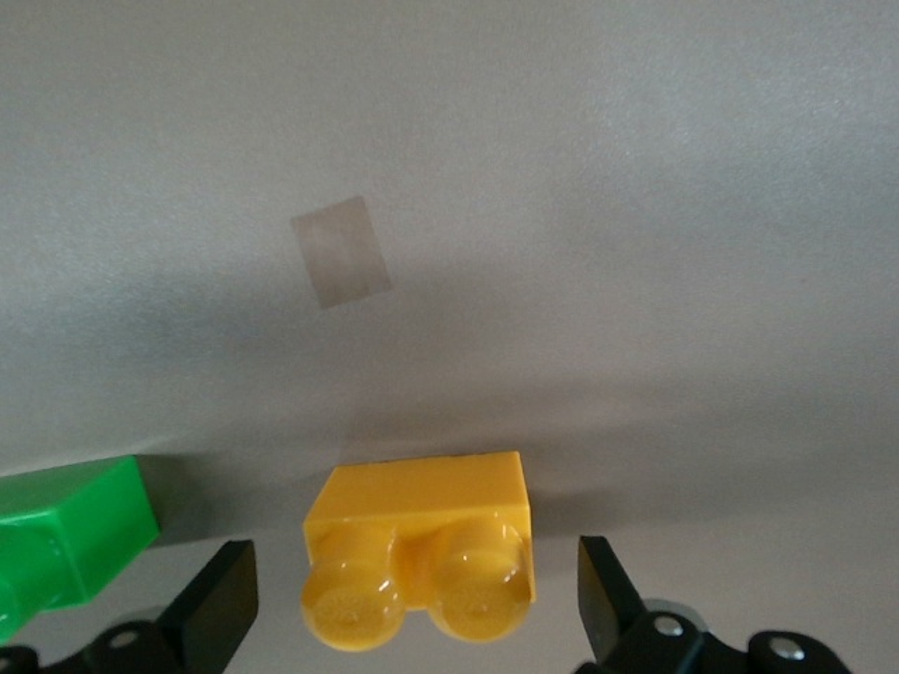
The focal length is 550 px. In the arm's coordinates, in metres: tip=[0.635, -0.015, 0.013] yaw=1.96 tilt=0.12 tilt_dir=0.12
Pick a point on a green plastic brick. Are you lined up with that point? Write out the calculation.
Green plastic brick: at (63, 548)
Going straight down, the gripper lands at: (419, 548)
Gap right in the image ≈ -0.098 m
Gap up in the image ≈ 0.010 m
Image right, in the arm's axes = (cos(yaw), sin(yaw)) = (cos(1.96), sin(1.96)) = (-0.379, 0.925)
Image up, in the arm's axes = (-sin(yaw), cos(yaw)) = (-0.925, -0.379)
Move = gap right × image right + gap up × image up = -0.098 × (-0.379, 0.925) + 0.010 × (-0.925, -0.379) = (0.028, -0.094) m
New position = tip + move = (0.635, -0.015) + (0.028, -0.094) = (0.663, -0.109) m
Distance to move = √(0.028² + (-0.094)²) = 0.098 m
Lined up (within 0.02 m)? 0.098 ≥ 0.02, so no
